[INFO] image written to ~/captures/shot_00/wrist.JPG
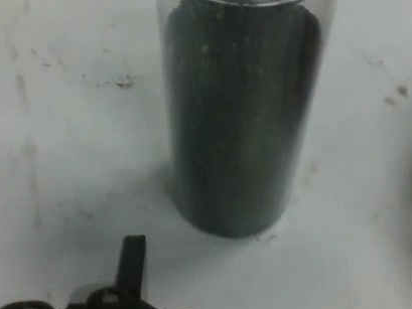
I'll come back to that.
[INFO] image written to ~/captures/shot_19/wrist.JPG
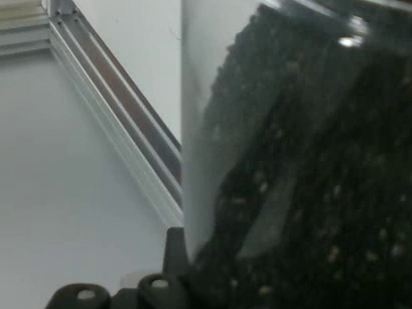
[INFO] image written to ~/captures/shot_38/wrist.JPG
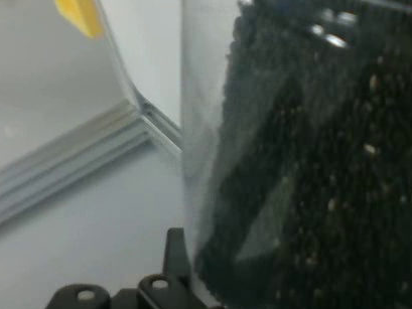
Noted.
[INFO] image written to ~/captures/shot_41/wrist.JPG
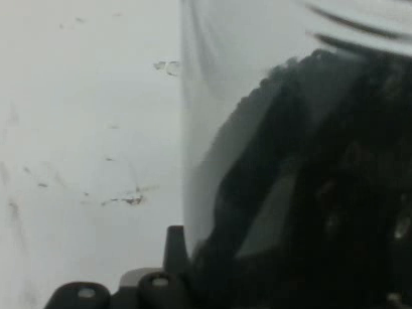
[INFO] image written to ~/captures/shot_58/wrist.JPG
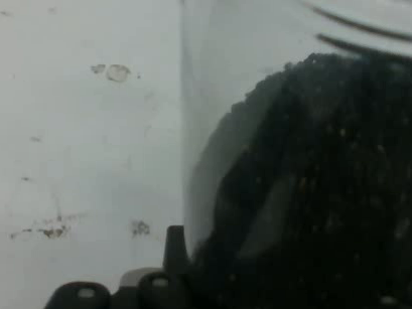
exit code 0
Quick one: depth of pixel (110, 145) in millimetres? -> 275 mm.
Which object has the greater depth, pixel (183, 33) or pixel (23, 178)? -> Pixel (183, 33).
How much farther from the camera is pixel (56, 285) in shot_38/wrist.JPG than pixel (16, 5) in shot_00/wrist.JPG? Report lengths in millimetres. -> 409 mm.
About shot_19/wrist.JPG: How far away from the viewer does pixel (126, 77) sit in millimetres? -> 893 mm.
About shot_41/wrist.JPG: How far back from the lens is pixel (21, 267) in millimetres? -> 304 mm.
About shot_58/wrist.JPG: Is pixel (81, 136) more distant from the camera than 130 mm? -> Yes.
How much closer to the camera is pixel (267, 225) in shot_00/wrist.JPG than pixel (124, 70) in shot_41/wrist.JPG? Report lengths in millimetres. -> 60 mm.
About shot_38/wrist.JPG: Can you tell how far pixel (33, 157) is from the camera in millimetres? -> 956 mm.
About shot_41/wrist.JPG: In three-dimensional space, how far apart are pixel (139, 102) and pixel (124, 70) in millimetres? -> 29 mm.
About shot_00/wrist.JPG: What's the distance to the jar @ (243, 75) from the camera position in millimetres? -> 213 mm.
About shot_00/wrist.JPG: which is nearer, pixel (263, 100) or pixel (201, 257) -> Pixel (263, 100).
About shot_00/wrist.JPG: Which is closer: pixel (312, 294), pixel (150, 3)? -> Pixel (312, 294).
